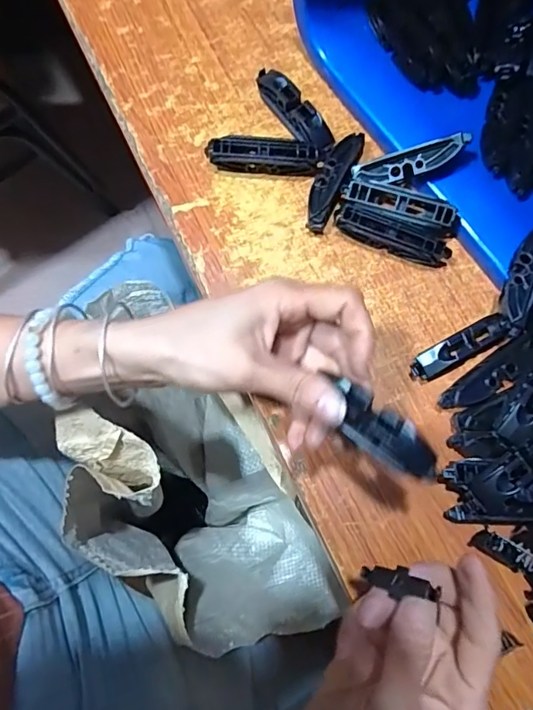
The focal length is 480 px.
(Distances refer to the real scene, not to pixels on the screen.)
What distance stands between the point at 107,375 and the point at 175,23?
0.976ft

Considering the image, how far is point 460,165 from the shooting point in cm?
34.8

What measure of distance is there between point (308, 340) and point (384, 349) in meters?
0.088

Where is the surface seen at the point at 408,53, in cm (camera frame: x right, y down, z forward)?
(10.6, -22.1, 36.6)

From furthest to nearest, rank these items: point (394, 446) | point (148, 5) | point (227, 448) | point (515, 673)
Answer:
1. point (227, 448)
2. point (148, 5)
3. point (515, 673)
4. point (394, 446)

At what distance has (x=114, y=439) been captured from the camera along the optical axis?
353mm

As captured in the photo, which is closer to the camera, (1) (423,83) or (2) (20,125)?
(1) (423,83)

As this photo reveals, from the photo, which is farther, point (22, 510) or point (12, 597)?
point (22, 510)

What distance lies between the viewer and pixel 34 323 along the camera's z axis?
271mm

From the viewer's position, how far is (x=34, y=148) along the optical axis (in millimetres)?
753

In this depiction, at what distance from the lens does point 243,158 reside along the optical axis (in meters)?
0.348

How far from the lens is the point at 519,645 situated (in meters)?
0.274

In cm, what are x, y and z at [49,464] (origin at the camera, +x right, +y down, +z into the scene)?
(-19.1, 9.9, 43.2)

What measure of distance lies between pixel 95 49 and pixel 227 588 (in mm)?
468

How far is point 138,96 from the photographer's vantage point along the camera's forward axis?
374 millimetres

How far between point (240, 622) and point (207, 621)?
0.090 feet

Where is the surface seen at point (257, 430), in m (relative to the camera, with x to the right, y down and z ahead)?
(-0.007, 0.067, 0.419)

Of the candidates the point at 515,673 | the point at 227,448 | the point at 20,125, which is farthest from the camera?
the point at 20,125

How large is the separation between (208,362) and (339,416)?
0.067m

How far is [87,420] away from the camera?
0.352m

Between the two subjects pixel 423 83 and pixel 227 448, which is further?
pixel 227 448

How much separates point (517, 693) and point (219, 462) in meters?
0.306

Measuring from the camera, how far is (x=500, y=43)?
0.343 metres
